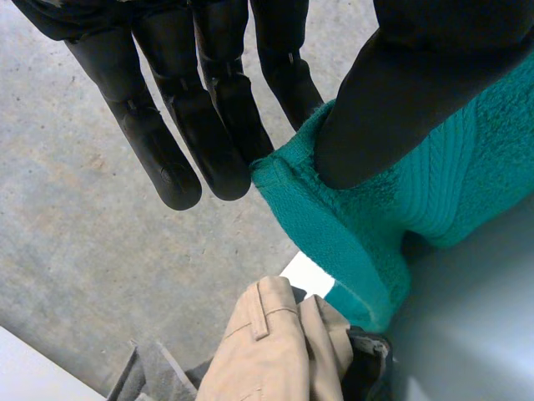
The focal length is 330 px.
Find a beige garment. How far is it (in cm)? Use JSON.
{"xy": [284, 351], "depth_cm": 24.2}
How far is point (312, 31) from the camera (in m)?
0.698
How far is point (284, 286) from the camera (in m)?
0.298
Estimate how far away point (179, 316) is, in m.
0.638
